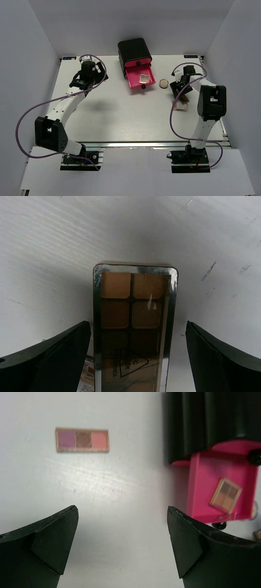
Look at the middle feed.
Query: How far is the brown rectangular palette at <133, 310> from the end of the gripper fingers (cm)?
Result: 2cm
